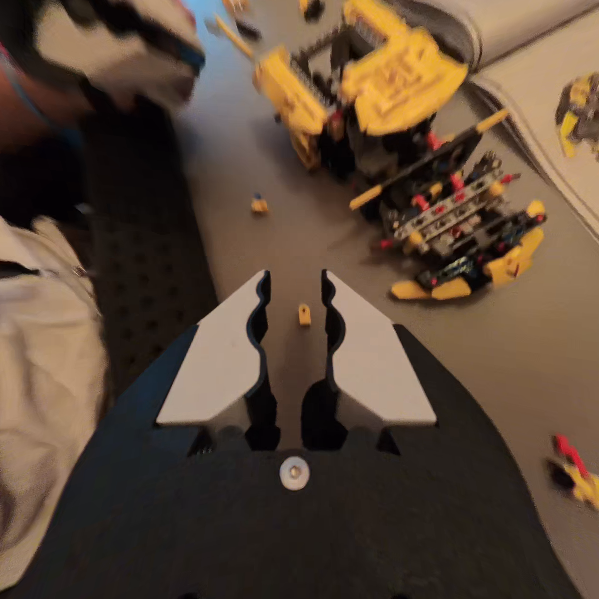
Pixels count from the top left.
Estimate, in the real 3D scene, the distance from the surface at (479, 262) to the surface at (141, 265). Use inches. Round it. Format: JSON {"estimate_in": 10}
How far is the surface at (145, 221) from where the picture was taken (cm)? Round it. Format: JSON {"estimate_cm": 23}
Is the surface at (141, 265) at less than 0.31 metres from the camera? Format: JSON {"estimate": true}
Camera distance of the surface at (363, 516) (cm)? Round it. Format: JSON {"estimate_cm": 4}
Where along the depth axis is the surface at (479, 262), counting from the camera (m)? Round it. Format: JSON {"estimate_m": 0.17}
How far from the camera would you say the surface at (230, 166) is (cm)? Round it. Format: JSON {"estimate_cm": 25}
